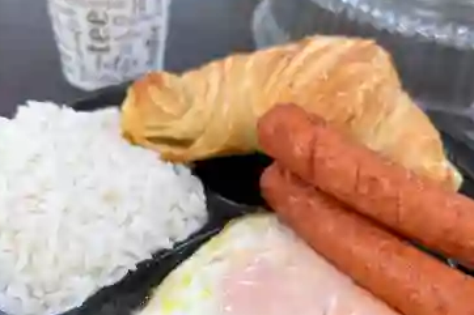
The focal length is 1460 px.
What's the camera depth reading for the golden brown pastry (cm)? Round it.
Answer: 61
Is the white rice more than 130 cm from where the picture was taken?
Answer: No
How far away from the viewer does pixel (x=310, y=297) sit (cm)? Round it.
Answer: 55
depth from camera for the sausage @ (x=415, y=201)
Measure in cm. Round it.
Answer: 55
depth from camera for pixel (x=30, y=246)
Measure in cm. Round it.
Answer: 56
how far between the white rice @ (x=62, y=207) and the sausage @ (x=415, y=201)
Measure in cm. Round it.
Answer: 14
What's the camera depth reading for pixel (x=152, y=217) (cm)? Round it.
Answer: 58
